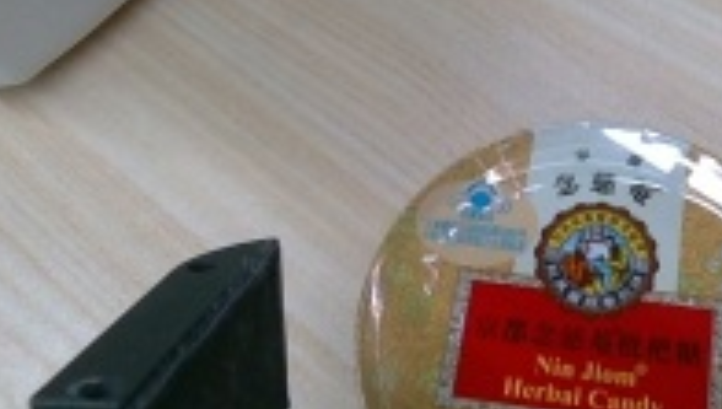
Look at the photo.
[request] Going by depth from the camera, is the point at <535, 171> the nearer one relative to the point at <123, 71>?
a: Yes b: No
[reply] a: Yes
[request] How long would a straight line from the tin seen at <598, 351> to the point at <535, 171> be?
[reply] 3.0 centimetres
[request] Which is closest to the camera between the tin seen at <598, 351> and the point at <326, 215>?
a: the point at <326, 215> b: the tin seen at <598, 351>
[reply] b: the tin seen at <598, 351>
[request] Farther one, the point at <587, 296> or the point at <42, 215>?
a: the point at <42, 215> b: the point at <587, 296>
[reply] a: the point at <42, 215>
[request] From the camera, how far is the point at <351, 178>?
a: 33.0 centimetres b: 16.0 centimetres
[reply] b: 16.0 centimetres
[request] What's the depth of the point at <314, 340> in this frame?
a: 10.2 centimetres b: 14.9 centimetres
[reply] b: 14.9 centimetres
[request] If you stretched a string from the point at <314, 340> straight to the point at <42, 215>, how long would it be?
a: 6.3 centimetres b: 3.6 centimetres
[reply] a: 6.3 centimetres
